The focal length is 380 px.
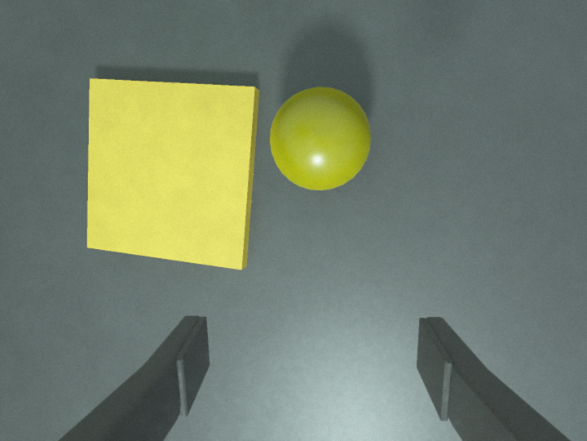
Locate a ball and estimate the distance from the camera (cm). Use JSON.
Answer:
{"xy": [320, 138], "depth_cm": 16.7}

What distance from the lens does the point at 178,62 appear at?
0.749ft

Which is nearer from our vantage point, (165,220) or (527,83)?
(527,83)

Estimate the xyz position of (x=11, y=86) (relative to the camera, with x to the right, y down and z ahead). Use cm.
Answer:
(-18.7, -8.9, 25.3)

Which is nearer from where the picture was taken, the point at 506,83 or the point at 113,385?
the point at 506,83

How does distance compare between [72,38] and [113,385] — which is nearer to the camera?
[72,38]

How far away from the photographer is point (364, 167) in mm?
214

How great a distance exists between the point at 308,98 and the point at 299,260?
0.096m

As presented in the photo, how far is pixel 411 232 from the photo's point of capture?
213mm

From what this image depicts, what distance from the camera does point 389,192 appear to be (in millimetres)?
213

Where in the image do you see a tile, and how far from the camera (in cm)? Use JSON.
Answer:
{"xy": [171, 170], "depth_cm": 22.8}

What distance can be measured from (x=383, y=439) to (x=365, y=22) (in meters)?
0.240

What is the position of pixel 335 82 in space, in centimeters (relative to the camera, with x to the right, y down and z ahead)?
(2.3, -7.6, 21.2)

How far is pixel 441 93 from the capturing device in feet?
0.662

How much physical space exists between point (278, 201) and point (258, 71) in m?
0.075

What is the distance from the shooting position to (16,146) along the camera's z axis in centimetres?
25.8

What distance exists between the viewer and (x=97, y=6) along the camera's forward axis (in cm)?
23.5

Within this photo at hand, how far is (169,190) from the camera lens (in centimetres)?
22.9

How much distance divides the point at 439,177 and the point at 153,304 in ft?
0.632
